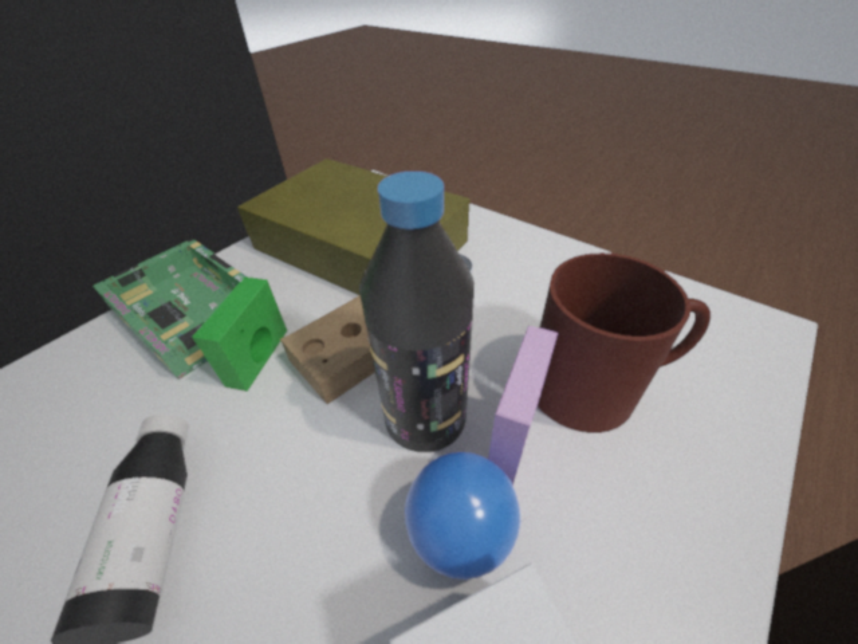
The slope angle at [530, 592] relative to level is 0 deg.
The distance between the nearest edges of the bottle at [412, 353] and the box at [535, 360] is 0.028 m.
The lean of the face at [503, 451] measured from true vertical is 0 deg.
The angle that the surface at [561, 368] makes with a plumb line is 0 deg.
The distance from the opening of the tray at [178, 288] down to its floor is 0.024 m.
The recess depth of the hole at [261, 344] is 0.018 m.
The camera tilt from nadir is 45 deg.
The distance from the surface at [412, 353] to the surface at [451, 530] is 0.092 m.
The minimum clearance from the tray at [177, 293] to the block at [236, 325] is 0.006 m.
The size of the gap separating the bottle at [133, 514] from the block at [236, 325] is 0.046 m.
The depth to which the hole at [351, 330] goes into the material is 0.016 m.
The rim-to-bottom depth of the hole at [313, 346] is 0.006 m.
